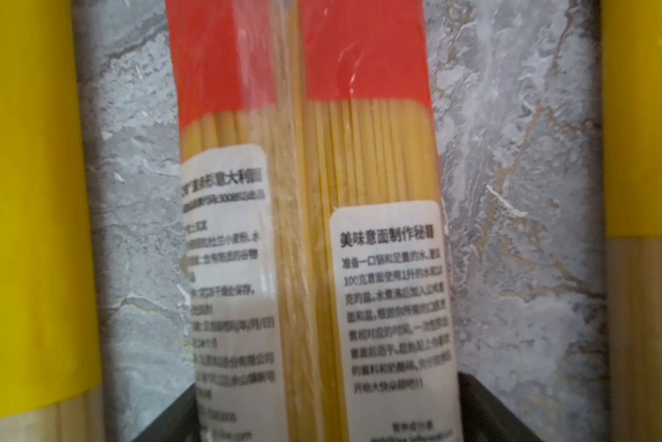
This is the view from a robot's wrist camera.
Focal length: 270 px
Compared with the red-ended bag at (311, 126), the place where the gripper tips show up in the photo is lower.
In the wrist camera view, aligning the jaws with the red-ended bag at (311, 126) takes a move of 0.2 inches left and 3.1 inches up.
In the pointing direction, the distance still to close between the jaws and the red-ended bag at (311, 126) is 0.6 inches.
